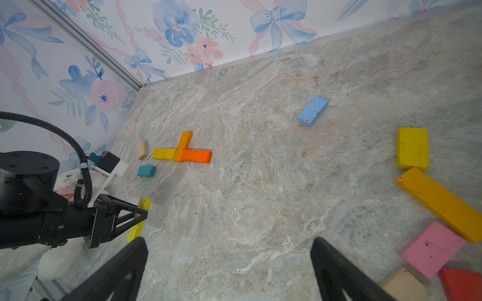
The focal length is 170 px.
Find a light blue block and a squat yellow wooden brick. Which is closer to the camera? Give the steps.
Light blue block: pixel (318, 103), depth: about 35.6 cm
Squat yellow wooden brick: pixel (412, 138), depth: about 26.4 cm
Depths: 26.4 < 35.6
Answer: squat yellow wooden brick
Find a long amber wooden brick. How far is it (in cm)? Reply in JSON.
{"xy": [412, 183], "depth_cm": 24.3}
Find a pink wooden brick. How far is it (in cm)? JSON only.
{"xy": [430, 259], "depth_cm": 20.8}
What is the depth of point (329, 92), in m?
0.37
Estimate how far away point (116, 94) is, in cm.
76.7
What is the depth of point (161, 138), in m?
0.56
